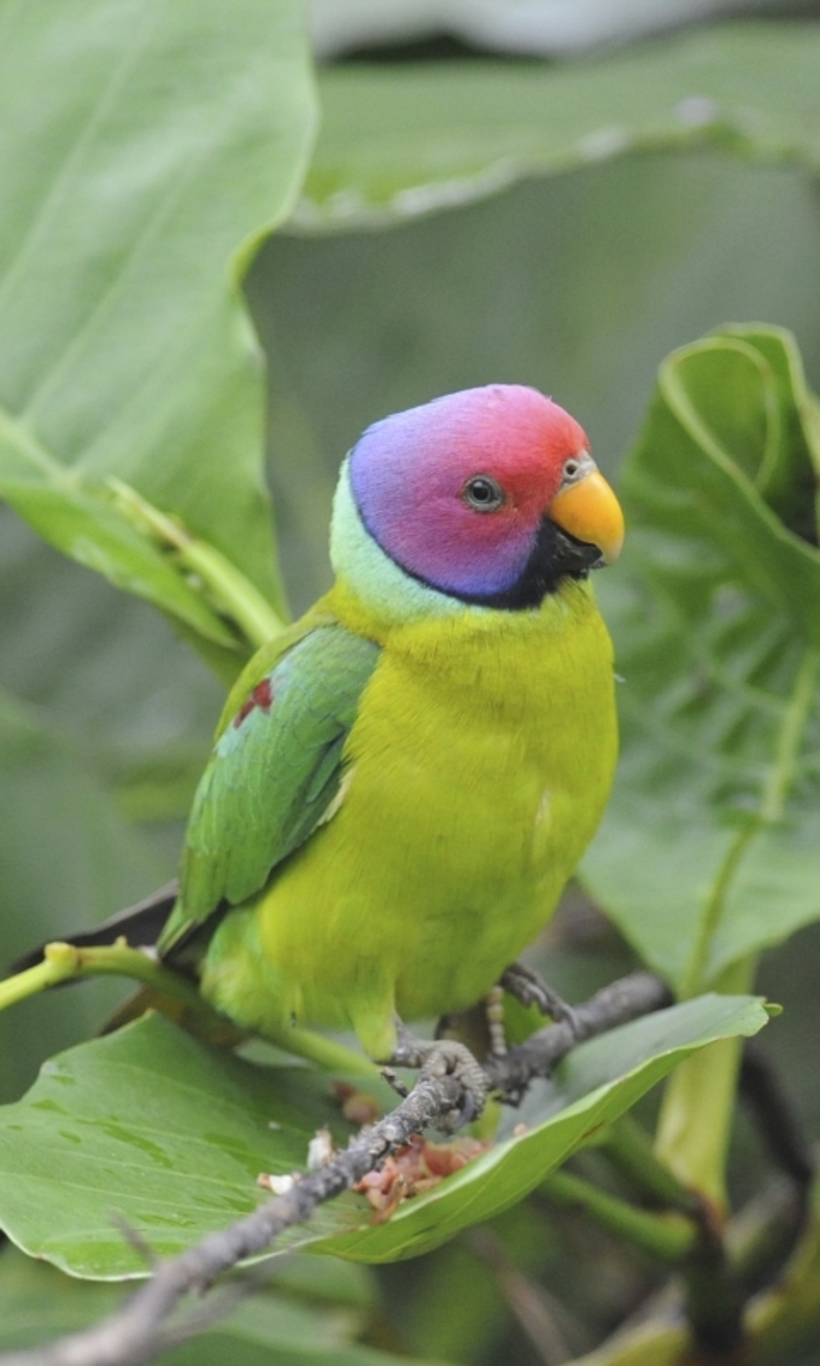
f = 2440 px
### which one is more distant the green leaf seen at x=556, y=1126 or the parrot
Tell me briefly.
The parrot.

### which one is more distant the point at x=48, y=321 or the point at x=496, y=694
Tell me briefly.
The point at x=48, y=321.

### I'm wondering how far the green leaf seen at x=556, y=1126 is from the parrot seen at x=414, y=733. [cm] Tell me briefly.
Somewhere around 8.4 cm.

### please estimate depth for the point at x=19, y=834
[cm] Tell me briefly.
48.9 cm from the camera.

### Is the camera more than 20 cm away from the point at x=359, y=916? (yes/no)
yes

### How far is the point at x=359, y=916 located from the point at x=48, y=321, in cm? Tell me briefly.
The distance is about 14.3 cm.

